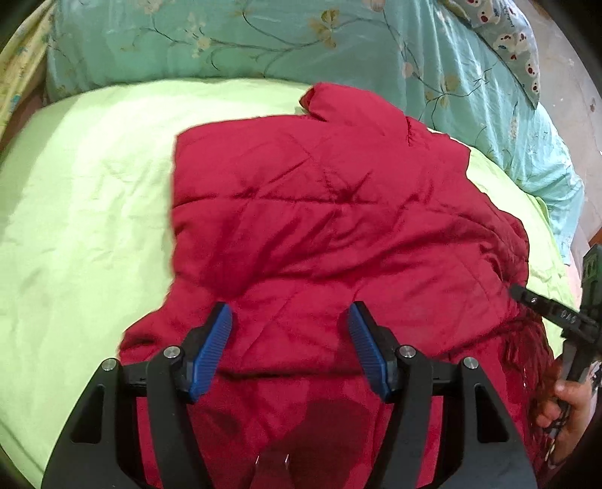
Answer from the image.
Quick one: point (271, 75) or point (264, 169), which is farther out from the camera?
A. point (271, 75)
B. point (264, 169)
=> A
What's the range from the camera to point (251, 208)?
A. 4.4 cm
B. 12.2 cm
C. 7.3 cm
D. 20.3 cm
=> B
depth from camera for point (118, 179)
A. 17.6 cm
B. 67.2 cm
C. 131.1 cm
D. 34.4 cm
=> A
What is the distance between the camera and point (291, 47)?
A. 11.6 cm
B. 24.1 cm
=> B
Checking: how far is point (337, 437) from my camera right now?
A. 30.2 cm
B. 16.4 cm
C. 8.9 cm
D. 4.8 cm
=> C
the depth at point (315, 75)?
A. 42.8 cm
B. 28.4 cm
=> B
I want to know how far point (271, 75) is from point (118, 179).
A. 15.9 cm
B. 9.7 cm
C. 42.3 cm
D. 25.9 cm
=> D
